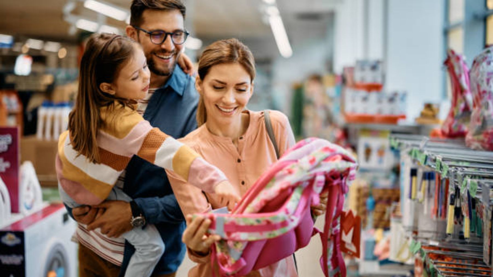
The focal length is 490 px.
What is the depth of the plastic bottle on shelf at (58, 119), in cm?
530.9
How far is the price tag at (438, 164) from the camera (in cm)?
195.2
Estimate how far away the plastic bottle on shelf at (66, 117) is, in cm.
535.2
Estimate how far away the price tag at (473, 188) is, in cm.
155.6
